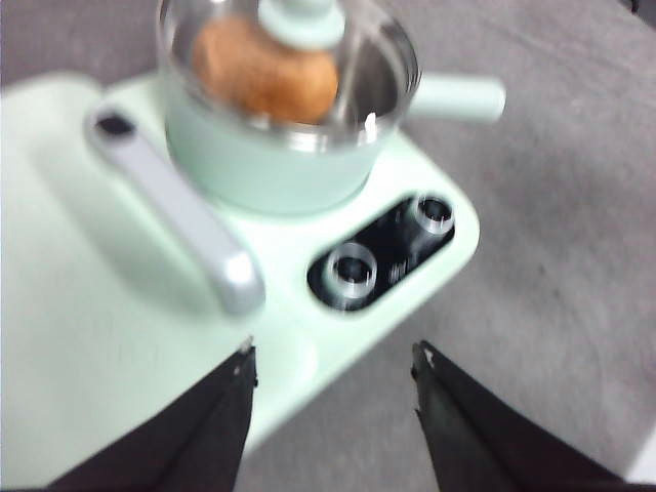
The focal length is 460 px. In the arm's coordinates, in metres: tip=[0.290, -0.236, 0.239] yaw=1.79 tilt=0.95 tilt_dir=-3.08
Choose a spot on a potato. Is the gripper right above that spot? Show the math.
Potato: pixel (264, 70)
Where the gripper would land: (270, 471)
Gap right in the picture ≈ -0.030 m
Gap up in the picture ≈ 0.196 m
Picture right, in the arm's axes = (cos(yaw), sin(yaw)) = (cos(1.79), sin(1.79)) = (-0.217, 0.976)
Picture up, in the arm's axes = (-sin(yaw), cos(yaw)) = (-0.976, -0.217)
Move = gap right · picture right + gap up · picture up = -0.030 · (-0.217, 0.976) + 0.196 · (-0.976, -0.217) = (-0.185, -0.072) m
New position = tip + move = (0.290, -0.236) + (-0.185, -0.072) = (0.105, -0.308) m
Length of the move = √((-0.185)² + (-0.072)²) = 0.199 m
Lined up (within 0.02 m)? 0.199 ≥ 0.02, so no
